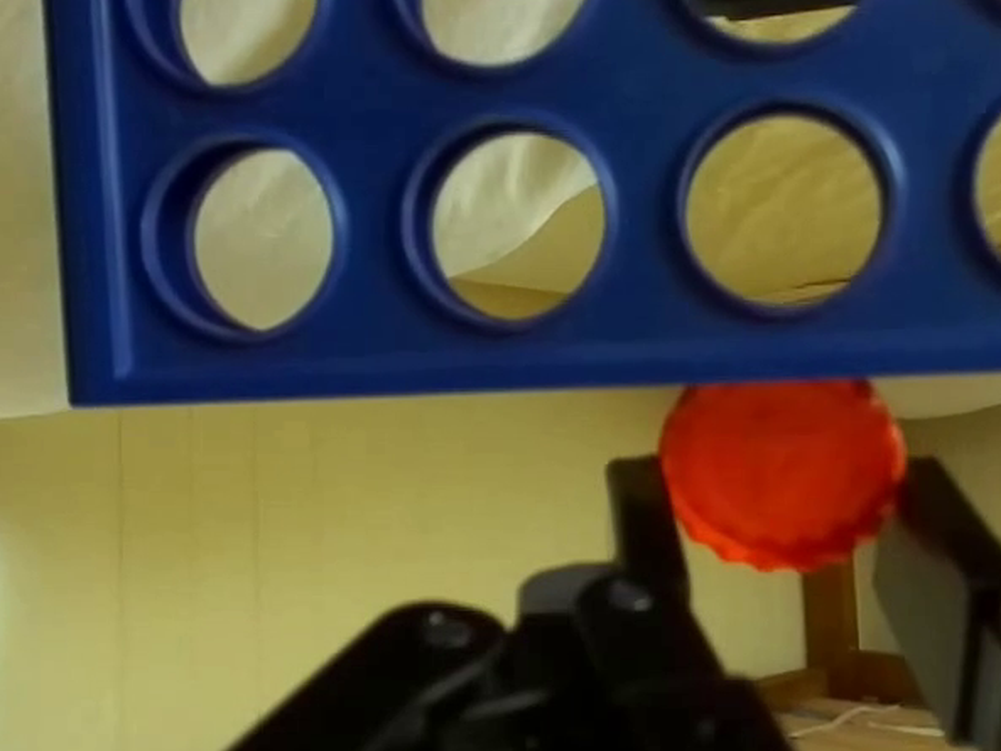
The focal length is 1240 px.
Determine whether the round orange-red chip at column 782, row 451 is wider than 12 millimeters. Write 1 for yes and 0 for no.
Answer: 1
